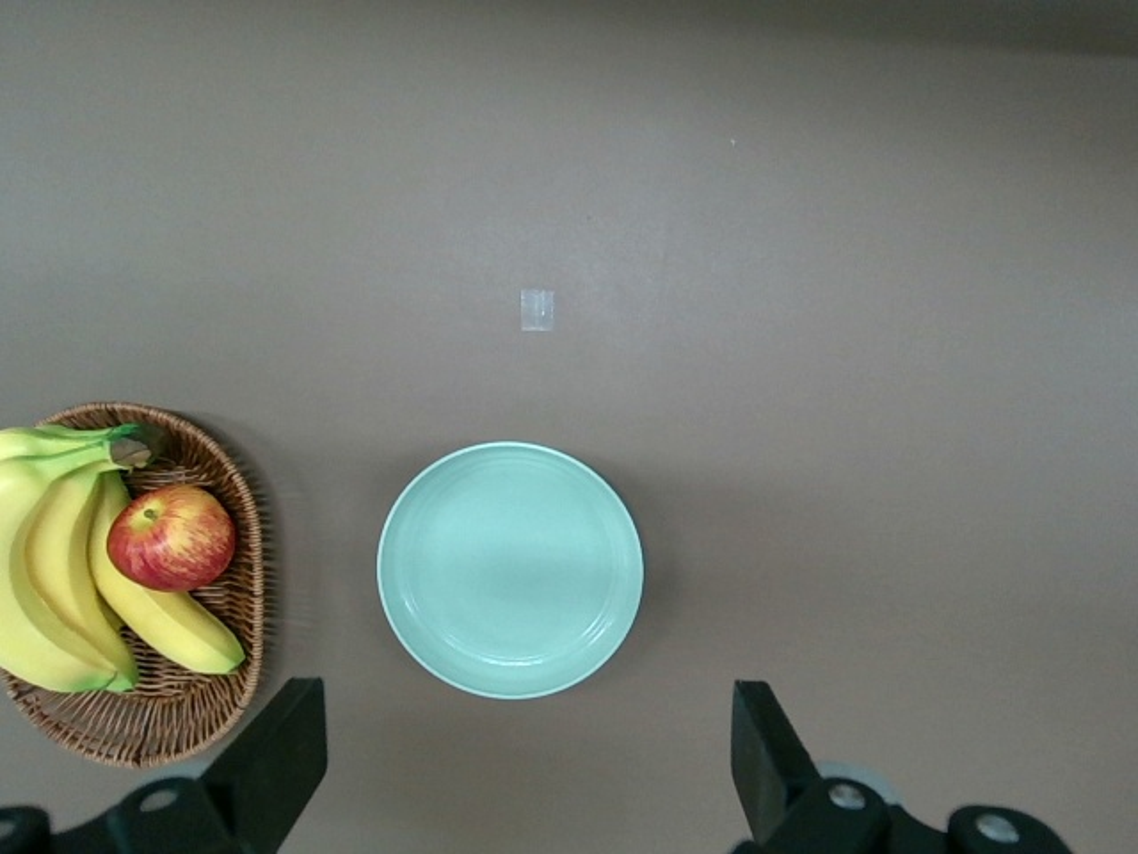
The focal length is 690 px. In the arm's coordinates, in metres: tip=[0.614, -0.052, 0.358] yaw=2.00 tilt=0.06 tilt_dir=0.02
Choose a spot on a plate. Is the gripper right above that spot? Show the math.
Plate: pixel (511, 559)
Going straight down, the gripper lands at: (571, 455)
Offset right in the image: about -0.048 m
Offset up in the image: about -0.083 m
Image right, in the arm's axes = (cos(yaw), sin(yaw)) = (cos(2.00), sin(2.00)) = (-0.416, 0.909)
Image up, in the arm's axes = (-sin(yaw), cos(yaw)) = (-0.909, -0.416)
Move = offset right * image right + offset up * image up = -0.048 * (-0.416, 0.909) + (-0.083) * (-0.909, -0.416) = (0.095, -0.009) m
Target = tip + move = (0.614, -0.052) + (0.095, -0.009) = (0.709, -0.061) m
Distance to move = sqrt(0.095^2 + (-0.009)^2) = 0.095 m
Lined up (within 0.02 m)? 0.095 >= 0.02, so no
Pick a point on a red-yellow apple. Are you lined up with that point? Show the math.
Red-yellow apple: pixel (171, 541)
Going straight down, the gripper lands at: (571, 455)
Offset right in the image: about -0.270 m
Offset up in the image: about -0.046 m
Image right, in the arm's axes = (cos(yaw), sin(yaw)) = (cos(2.00), sin(2.00)) = (-0.416, 0.909)
Image up, in the arm's axes = (-sin(yaw), cos(yaw)) = (-0.909, -0.416)
Move = offset right * image right + offset up * image up = -0.270 * (-0.416, 0.909) + (-0.046) * (-0.909, -0.416) = (0.154, -0.226) m
Target = tip + move = (0.614, -0.052) + (0.154, -0.226) = (0.768, -0.278) m
Distance to move = sqrt(0.154^2 + (-0.226)^2) = 0.273 m
Lined up (within 0.02 m)? 0.273 >= 0.02, so no
